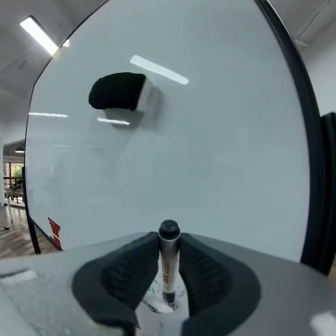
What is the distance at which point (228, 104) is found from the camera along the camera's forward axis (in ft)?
0.488

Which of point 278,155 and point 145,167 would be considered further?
point 145,167

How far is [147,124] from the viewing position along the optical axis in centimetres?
20.0

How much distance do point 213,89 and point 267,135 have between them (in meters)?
0.085

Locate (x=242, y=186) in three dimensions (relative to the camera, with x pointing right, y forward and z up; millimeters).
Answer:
(83, 144, -21)

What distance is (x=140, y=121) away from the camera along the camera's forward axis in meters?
0.206

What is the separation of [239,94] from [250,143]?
0.061 m

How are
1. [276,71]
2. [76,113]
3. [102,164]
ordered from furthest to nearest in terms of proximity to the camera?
1. [76,113]
2. [102,164]
3. [276,71]

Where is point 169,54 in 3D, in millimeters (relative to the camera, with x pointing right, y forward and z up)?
(2, 183, 179)

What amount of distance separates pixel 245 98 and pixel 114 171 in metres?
0.222

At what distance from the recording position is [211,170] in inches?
6.28

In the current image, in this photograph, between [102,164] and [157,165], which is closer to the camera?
[157,165]

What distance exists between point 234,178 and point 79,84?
0.423 meters

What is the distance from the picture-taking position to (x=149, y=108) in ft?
0.649

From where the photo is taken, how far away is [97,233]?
266 millimetres

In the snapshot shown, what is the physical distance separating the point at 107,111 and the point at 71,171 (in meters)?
0.187

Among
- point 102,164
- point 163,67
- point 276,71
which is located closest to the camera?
point 276,71

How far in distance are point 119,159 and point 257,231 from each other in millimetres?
223

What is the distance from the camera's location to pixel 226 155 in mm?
152

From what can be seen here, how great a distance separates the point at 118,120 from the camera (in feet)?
0.748

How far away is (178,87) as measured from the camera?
0.580 feet

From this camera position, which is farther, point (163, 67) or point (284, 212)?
point (163, 67)

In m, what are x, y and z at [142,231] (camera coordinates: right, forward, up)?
(-0.040, 0.206, -0.099)
